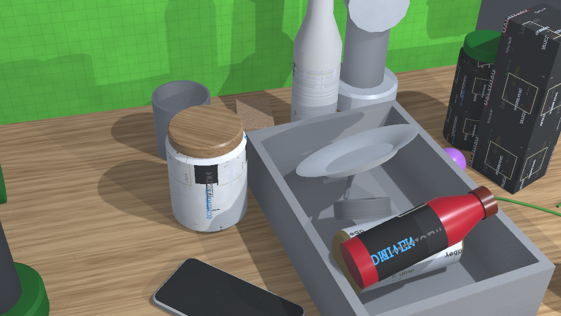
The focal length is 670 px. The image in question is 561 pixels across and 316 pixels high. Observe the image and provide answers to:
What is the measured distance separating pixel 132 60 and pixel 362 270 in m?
0.65

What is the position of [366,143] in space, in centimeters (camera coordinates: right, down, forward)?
(10.0, -1.7, 78.4)

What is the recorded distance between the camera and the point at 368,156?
0.74 metres

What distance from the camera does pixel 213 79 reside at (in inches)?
46.13

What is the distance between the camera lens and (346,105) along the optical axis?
36.99 inches

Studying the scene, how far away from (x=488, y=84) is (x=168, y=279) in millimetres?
443

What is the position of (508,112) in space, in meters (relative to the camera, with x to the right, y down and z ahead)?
(0.264, -0.052, 0.781)

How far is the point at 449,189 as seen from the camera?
75.6 centimetres

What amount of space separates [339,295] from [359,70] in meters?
0.40

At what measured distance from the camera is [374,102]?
3.054 feet

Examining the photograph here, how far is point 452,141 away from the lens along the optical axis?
0.89m

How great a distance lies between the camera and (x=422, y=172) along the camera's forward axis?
80.3 cm

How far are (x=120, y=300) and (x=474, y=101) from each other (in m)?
0.48

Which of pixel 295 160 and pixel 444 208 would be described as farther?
pixel 295 160

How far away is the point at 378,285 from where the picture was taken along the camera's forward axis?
0.67 meters

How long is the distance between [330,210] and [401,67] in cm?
55.6

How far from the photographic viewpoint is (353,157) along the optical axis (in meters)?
0.76

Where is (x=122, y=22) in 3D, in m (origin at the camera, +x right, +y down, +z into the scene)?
(-0.251, -0.214, 1.062)

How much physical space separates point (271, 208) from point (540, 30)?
13.58 inches
